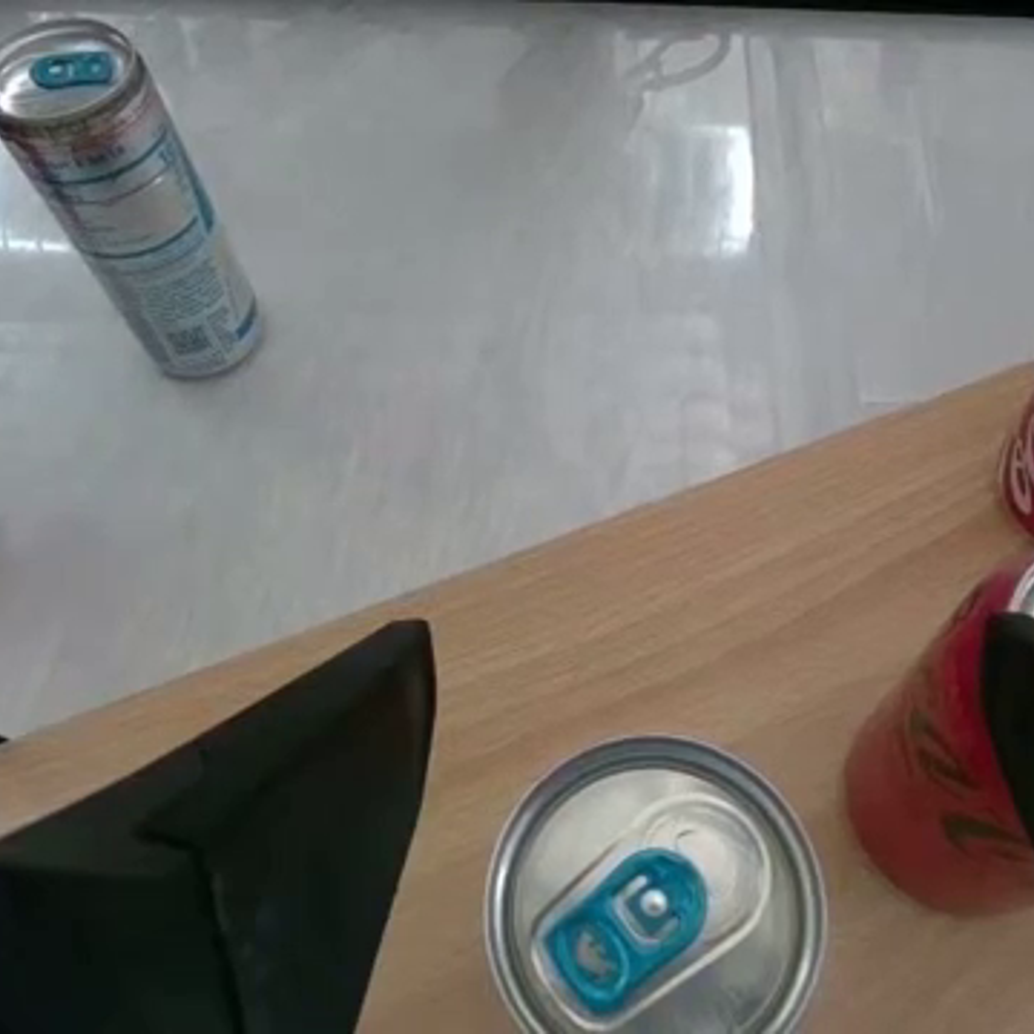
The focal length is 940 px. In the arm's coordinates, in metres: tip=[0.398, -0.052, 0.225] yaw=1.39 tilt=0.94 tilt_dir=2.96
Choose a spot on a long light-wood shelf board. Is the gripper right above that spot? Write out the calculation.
Long light-wood shelf board: pixel (722, 618)
Where the gripper would land: (647, 960)
Error right in the picture ≈ 0.024 m
Error up in the picture ≈ 0.094 m
Picture right, in the arm's axes = (cos(yaw), sin(yaw)) = (cos(1.39), sin(1.39)) = (0.180, 0.984)
Picture up, in the arm's axes = (-sin(yaw), cos(yaw)) = (-0.984, 0.180)
Move = error right × picture right + error up × picture up = 0.024 × (0.180, 0.984) + 0.094 × (-0.984, 0.180) = (-0.088, 0.041) m
New position = tip + move = (0.398, -0.052) + (-0.088, 0.041) = (0.310, -0.011) m
Length of the move = √((-0.088)² + 0.041²) = 0.097 m
Lined up (within 0.02 m)? 0.097 ≥ 0.02, so no
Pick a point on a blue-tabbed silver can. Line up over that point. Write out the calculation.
Blue-tabbed silver can: pixel (70, 101)
Where the gripper would land: (647, 960)
Error right in the picture ≈ -0.185 m
Error up in the picture ≈ 0.230 m
Picture right, in the arm's axes = (cos(yaw), sin(yaw)) = (cos(1.39), sin(1.39)) = (0.180, 0.984)
Picture up, in the arm's axes = (-sin(yaw), cos(yaw)) = (-0.984, 0.180)
Move = error right × picture right + error up × picture up = -0.185 × (0.180, 0.984) + 0.230 × (-0.984, 0.180) = (-0.260, -0.141) m
New position = tip + move = (0.398, -0.052) + (-0.260, -0.141) = (0.138, -0.193) m
Length of the move = √((-0.260)² + (-0.141)²) = 0.296 m
Lined up to begin with (within 0.02 m)? 0.296 ≥ 0.02, so no
